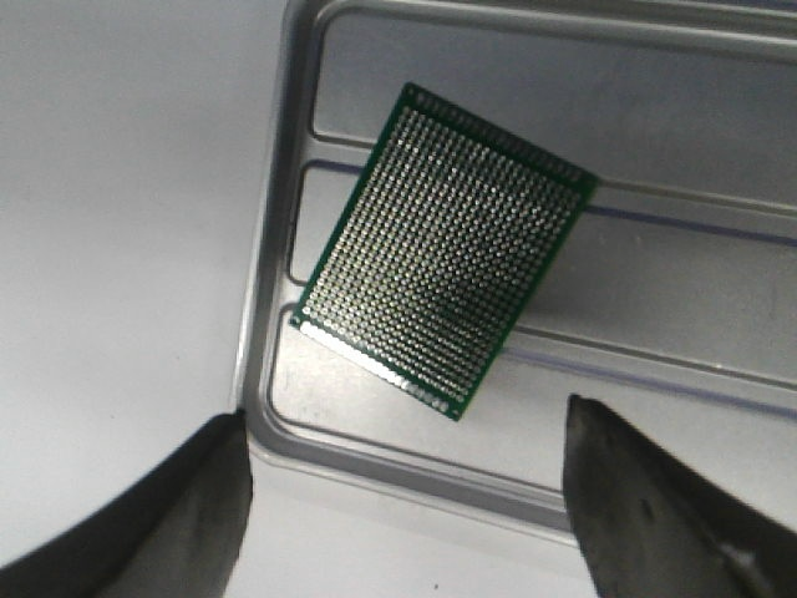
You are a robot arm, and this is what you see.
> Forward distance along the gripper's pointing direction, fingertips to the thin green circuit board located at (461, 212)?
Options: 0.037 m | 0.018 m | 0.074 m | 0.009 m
0.074 m
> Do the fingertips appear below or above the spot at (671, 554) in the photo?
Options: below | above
above
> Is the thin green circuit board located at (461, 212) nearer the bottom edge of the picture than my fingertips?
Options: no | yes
no
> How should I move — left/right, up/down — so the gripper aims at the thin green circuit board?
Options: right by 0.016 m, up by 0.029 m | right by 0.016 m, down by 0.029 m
right by 0.016 m, up by 0.029 m
